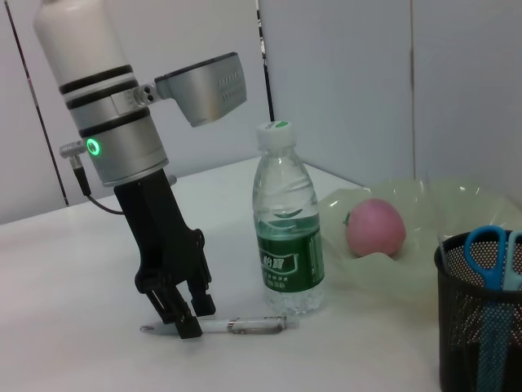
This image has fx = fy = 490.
Determine the physical width of the bottle.
5.8 centimeters
how long is the bottle actually, not in the image
18.4 centimeters
From where this photo was taken, how far away is the bottle?
43.4 centimeters
What's the depth of the translucent pale-green fruit plate in this frame?
57.0 centimeters
